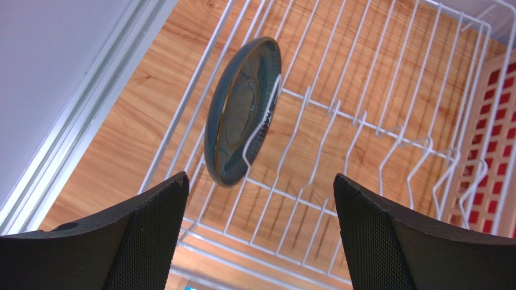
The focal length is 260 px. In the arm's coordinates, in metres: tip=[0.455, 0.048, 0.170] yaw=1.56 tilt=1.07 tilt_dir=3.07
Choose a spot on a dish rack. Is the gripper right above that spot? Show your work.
Dish rack: at (350, 128)
Going straight down, the gripper lands at: (246, 189)
Gap right in the picture ≈ 0.126 m
Gap up in the picture ≈ 0.076 m
Picture right, in the arm's axes = (cos(yaw), sin(yaw)) = (cos(1.56), sin(1.56)) = (0.011, 1.000)
Picture up, in the arm's axes = (-sin(yaw), cos(yaw)) = (-1.000, 0.011)
Move = gap right × picture right + gap up × picture up = 0.126 × (0.011, 1.000) + 0.076 × (-1.000, 0.011) = (-0.075, 0.127) m
New position = tip + move = (0.455, 0.048) + (-0.075, 0.127) = (0.380, 0.175) m
Distance to move = √((-0.075)² + 0.127²) = 0.147 m
Lined up (within 0.02 m)? 0.147 ≥ 0.02, so no
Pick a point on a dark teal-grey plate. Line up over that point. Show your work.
Dark teal-grey plate: at (242, 94)
Going straight down, the gripper lands at: (246, 189)
Gap right in the picture ≈ -0.010 m
Gap up in the picture ≈ 0.073 m
Picture right, in the arm's axes = (cos(yaw), sin(yaw)) = (cos(1.56), sin(1.56)) = (0.011, 1.000)
Picture up, in the arm's axes = (-sin(yaw), cos(yaw)) = (-1.000, 0.011)
Move = gap right × picture right + gap up × picture up = -0.010 × (0.011, 1.000) + 0.073 × (-1.000, 0.011) = (-0.073, -0.009) m
New position = tip + move = (0.455, 0.048) + (-0.073, -0.009) = (0.382, 0.039) m
Distance to move = √((-0.073)² + (-0.009)²) = 0.074 m
Lined up before the move (within 0.02 m)? 0.074 ≥ 0.02, so no
